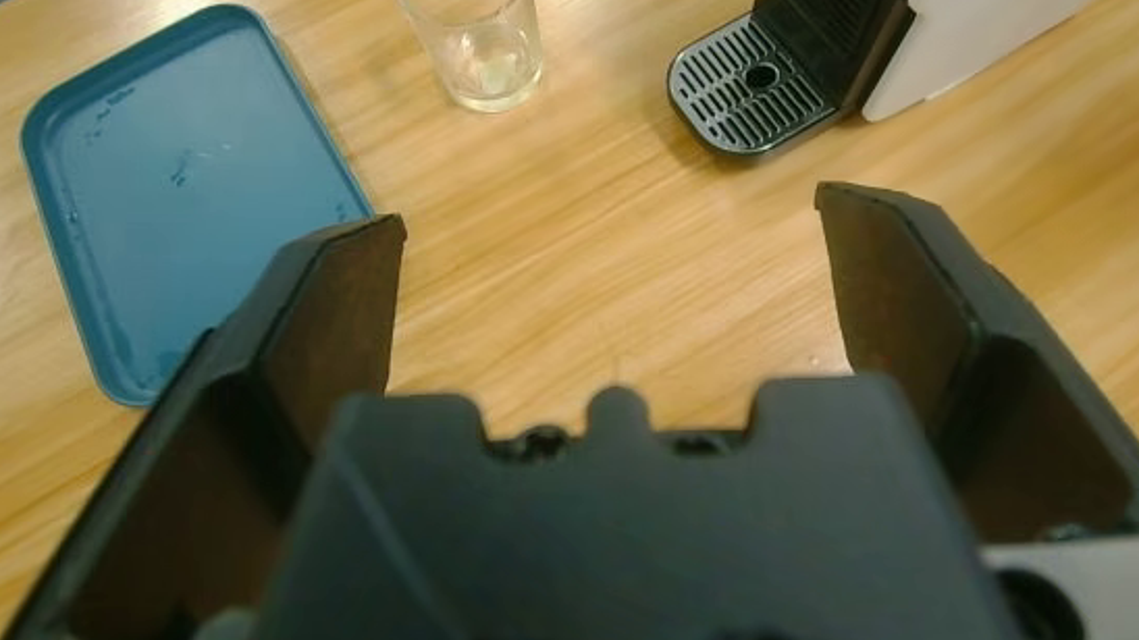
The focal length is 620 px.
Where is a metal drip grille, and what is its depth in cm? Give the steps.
Location: (738, 86)
Edge pixels: (702, 38), (780, 142)
Span in pixels = √((780 - 702)² + (142 - 38)²) = 130 px
Real span ≈ 7.9 cm
Distance from the camera = focal length · real span / span in pixels = 620 · 7.9 / 130 = 37.7 cm
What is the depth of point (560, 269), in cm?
35.2
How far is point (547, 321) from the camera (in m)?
0.342
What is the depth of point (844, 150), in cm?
36.8
